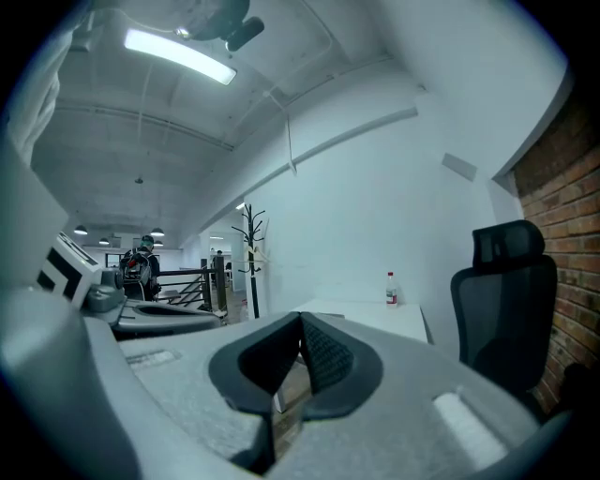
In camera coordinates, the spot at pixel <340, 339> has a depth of 7 cm.
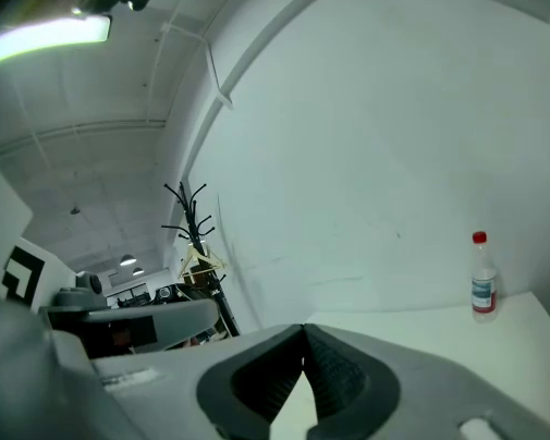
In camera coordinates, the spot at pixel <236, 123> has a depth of 98 cm.
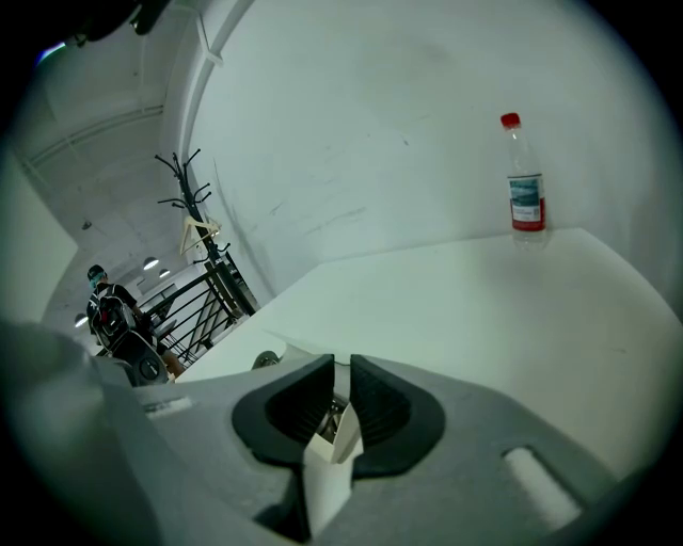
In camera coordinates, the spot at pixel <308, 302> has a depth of 40 cm.
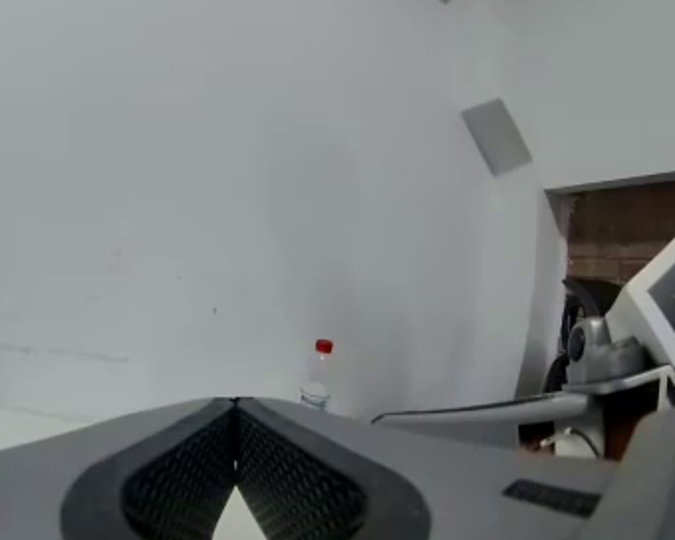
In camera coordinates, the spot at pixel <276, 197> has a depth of 62 cm.
